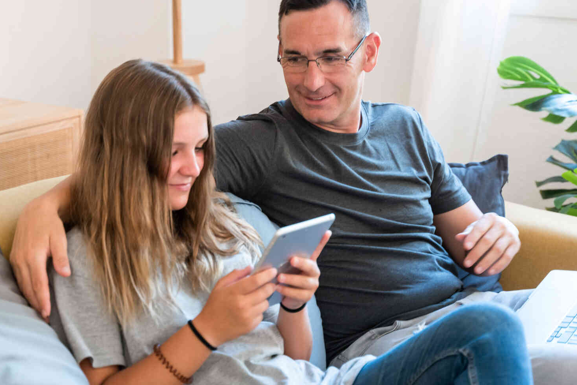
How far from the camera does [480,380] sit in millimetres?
1062

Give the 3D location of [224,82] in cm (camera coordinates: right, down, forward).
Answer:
(-30, -52, 345)

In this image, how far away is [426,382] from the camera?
3.73 ft

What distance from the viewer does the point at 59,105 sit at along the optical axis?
301cm

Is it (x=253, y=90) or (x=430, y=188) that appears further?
(x=253, y=90)

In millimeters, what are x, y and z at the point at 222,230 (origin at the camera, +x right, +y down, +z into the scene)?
(-123, 70, 1358)

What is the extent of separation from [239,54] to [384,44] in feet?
2.51

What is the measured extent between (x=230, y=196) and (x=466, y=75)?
152cm

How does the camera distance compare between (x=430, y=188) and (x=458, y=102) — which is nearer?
(x=430, y=188)

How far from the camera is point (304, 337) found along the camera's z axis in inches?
50.6

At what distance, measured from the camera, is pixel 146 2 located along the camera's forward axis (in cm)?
314

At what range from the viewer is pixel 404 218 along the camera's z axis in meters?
1.70

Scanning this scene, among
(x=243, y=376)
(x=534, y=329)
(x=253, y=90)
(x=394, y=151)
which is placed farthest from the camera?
(x=253, y=90)

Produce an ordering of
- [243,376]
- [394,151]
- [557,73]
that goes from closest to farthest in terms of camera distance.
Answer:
[243,376] → [394,151] → [557,73]

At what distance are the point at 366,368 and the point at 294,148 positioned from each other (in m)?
0.58

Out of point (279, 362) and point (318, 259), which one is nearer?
point (279, 362)

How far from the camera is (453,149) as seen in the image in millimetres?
2842

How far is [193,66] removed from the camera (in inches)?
112

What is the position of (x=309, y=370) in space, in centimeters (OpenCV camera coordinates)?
(4, 30, 125)

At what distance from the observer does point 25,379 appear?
0.93 m

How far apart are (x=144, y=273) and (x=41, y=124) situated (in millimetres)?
1344

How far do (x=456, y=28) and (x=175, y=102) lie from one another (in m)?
1.76

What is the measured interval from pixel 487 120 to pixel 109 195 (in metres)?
1.93
